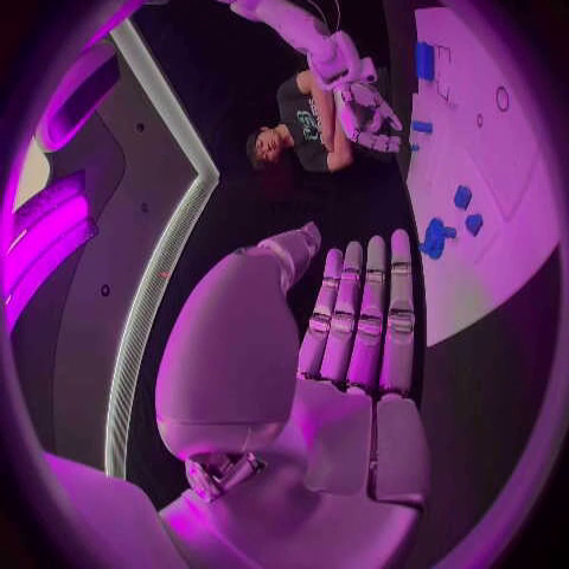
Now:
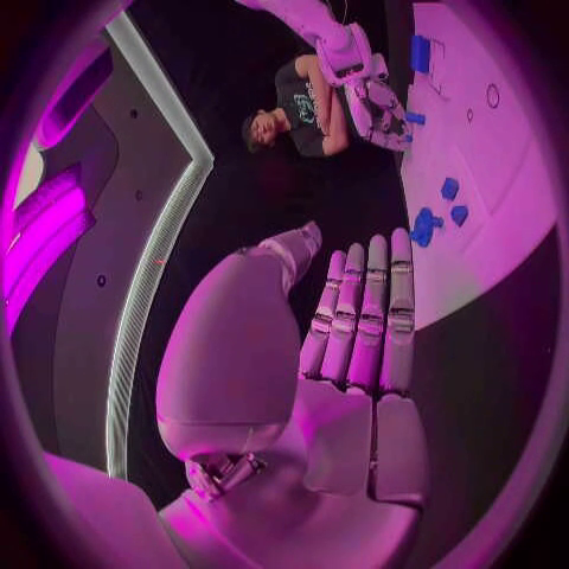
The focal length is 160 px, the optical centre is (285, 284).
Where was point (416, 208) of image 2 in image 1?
[426, 218]
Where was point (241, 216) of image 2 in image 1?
[246, 231]
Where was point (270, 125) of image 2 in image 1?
[274, 142]
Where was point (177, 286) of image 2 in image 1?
[181, 299]
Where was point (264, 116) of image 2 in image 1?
[268, 133]
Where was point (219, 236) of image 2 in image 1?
[224, 251]
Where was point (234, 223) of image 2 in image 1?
[239, 238]
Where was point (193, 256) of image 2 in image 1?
[198, 270]
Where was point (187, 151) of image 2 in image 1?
[193, 165]
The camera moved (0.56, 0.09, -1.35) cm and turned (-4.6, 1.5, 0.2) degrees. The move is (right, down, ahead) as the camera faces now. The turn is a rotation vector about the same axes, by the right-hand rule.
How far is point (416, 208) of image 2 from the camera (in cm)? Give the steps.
Same point in image 1: (426, 218)
Lens distortion: too large to triangulate
Estimated depth ≈ 23.5 cm
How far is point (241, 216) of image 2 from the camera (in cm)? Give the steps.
Same point in image 1: (246, 231)
Lens distortion: too large to triangulate
Estimated depth ≈ 111.4 cm
